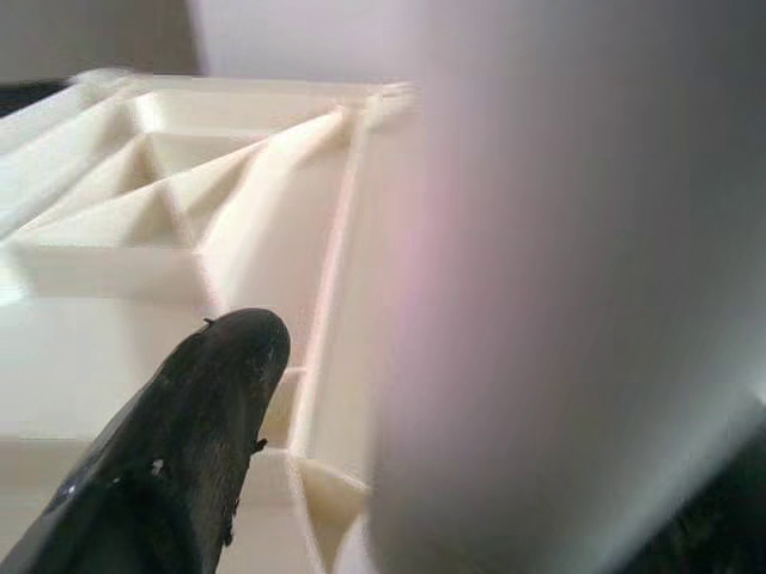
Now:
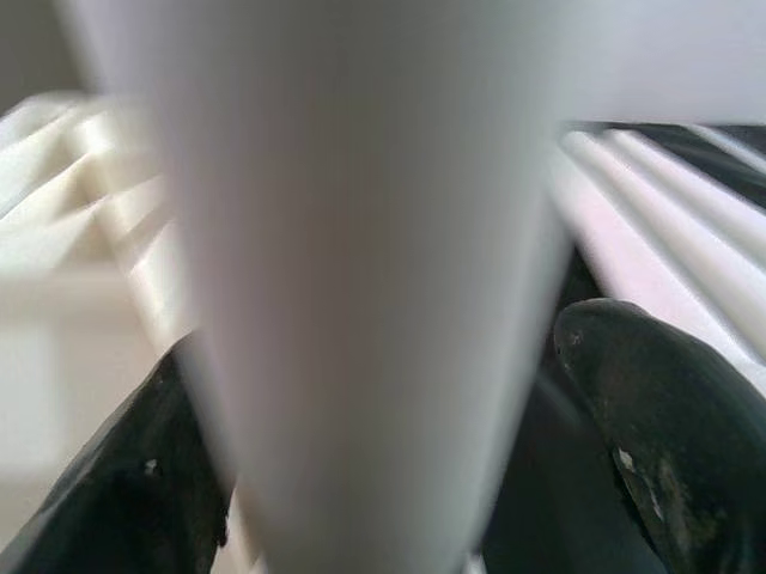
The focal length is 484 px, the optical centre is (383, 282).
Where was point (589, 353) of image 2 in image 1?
on the gripper
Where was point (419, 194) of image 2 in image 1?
out of view
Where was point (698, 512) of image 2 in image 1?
out of view
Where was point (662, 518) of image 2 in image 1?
on the gripper
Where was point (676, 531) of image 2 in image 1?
on the gripper
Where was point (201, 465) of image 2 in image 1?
on the gripper
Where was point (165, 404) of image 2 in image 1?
on the gripper
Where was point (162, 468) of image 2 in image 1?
on the gripper
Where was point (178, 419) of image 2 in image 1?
on the gripper
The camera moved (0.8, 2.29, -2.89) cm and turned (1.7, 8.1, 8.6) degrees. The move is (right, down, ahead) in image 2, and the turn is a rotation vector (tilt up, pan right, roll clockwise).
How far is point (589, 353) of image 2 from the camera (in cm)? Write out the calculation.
Match in image 1: it moves with the camera, so can't triangulate
Depth ≈ 8.5 cm
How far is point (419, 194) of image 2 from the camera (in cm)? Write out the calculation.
Match in image 1: out of view, so can't triangulate
Depth ≈ 4.8 cm
